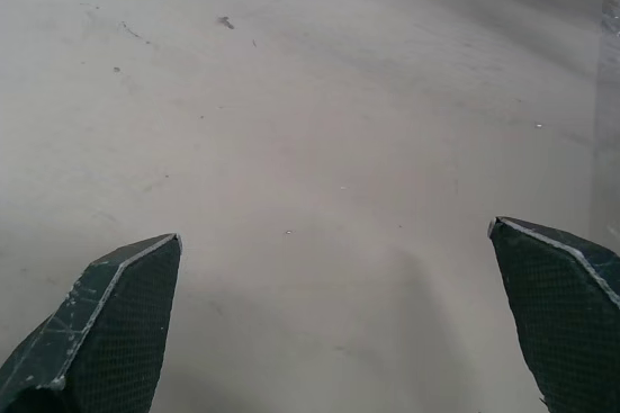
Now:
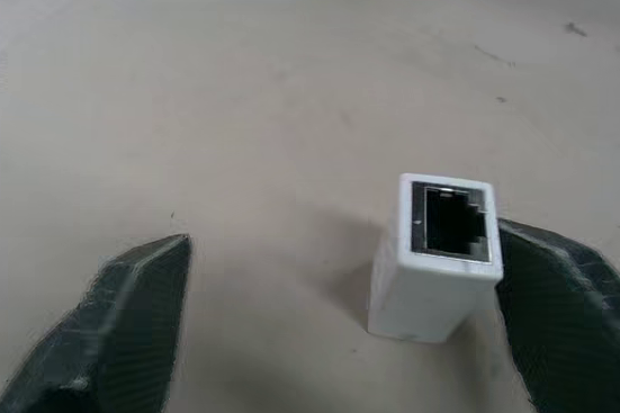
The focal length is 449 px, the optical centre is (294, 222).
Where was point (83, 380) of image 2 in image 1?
on the gripper
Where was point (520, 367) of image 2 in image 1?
on the gripper
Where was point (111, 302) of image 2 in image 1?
on the gripper
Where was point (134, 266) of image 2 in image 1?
on the gripper
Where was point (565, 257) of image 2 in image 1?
on the gripper
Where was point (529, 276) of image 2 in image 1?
on the gripper
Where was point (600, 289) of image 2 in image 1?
on the gripper
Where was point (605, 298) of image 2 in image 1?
on the gripper
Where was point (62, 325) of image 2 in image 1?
on the gripper
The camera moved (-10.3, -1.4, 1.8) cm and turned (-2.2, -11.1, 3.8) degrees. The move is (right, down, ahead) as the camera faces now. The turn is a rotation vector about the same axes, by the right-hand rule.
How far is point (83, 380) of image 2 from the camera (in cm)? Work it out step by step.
In image 1: it moves with the camera, so can't triangulate
Depth ≈ 5.6 cm
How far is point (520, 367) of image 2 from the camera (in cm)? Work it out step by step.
In image 1: it moves with the camera, so can't triangulate
Depth ≈ 8.3 cm
